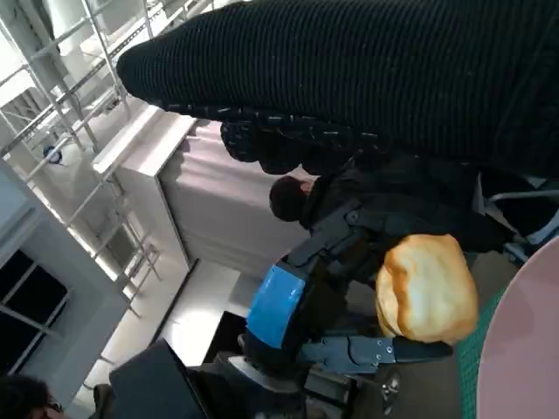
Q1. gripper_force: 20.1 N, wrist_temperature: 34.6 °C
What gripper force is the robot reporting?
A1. The reported gripper force is 20.1 N.

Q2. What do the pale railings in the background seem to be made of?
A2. The railings seem to be made of metal.

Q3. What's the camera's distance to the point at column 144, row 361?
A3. approximately 18.9cm

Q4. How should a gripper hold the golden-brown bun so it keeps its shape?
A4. Gently, with a light squeeze

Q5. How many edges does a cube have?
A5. Twelve edges

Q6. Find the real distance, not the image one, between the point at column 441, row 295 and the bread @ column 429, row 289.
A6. approximately 0.7cm

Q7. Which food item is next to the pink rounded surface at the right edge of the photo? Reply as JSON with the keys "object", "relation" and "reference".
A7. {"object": "bread bun", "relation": "next to", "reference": "pink rounded surface"}

